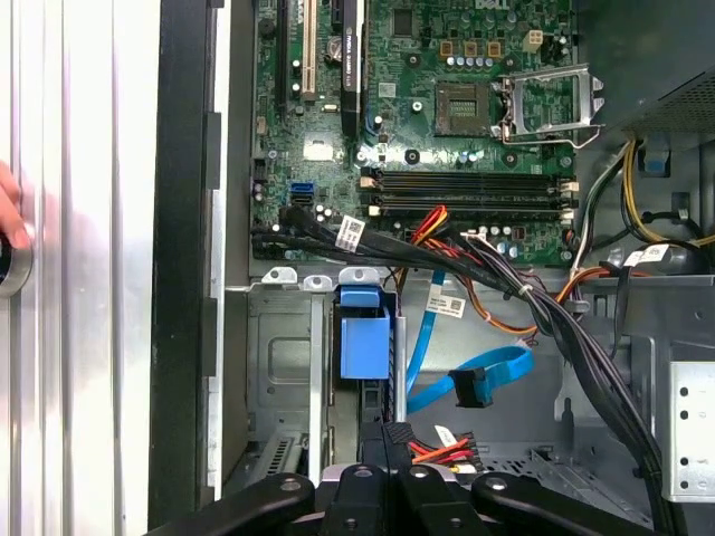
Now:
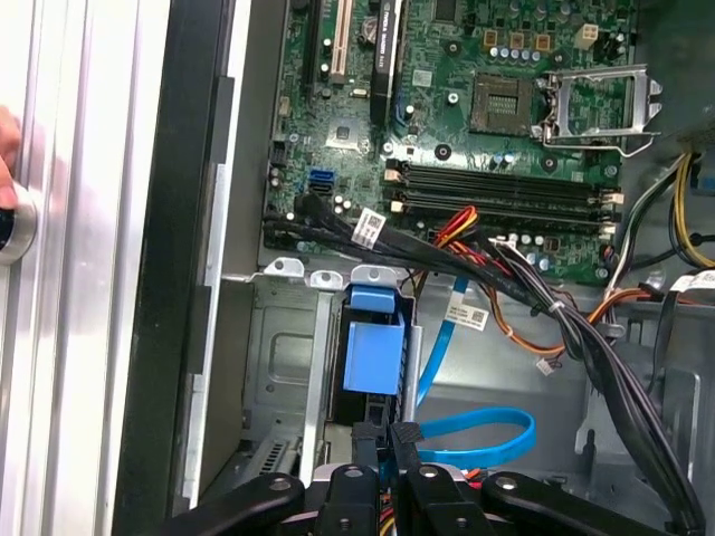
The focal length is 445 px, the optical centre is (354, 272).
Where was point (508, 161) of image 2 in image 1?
[473, 160]
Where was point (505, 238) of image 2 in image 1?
[476, 231]
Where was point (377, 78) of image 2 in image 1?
[345, 96]
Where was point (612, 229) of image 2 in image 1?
[571, 215]
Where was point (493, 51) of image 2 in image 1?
[449, 61]
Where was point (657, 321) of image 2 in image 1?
[615, 294]
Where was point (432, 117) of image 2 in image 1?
[400, 125]
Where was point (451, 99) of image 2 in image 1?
[416, 108]
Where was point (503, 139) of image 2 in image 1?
[466, 140]
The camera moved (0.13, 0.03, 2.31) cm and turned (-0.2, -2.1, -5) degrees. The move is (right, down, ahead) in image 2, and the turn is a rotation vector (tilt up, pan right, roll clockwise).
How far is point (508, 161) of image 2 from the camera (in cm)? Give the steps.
Same point in image 1: (473, 160)
Lens distortion: small
With the camera's turn undone = (473, 160) rotated by (0.2, 2.1, 5) degrees = (500, 169)
Shift in x = 500 - 508 = -8 px, too small to triangulate
Estimated depth: about 30.4 cm
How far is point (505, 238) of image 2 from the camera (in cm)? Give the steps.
Same point in image 1: (476, 231)
Lens distortion: small
With the camera's turn undone = (476, 231) rotated by (0.2, 2.1, 5) degrees = (497, 241)
Shift in x = 497 - 505 = -8 px, too small to triangulate
Estimated depth: about 30.3 cm
